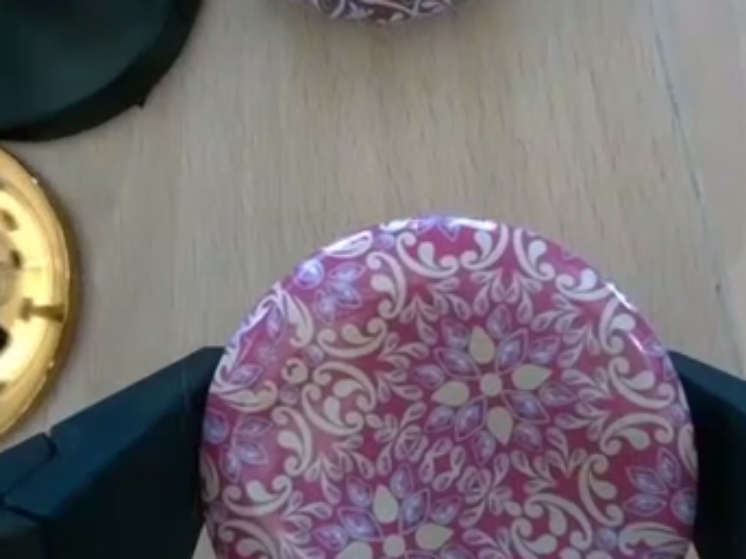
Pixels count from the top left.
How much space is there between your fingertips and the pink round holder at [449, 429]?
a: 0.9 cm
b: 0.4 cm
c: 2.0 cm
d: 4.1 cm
c
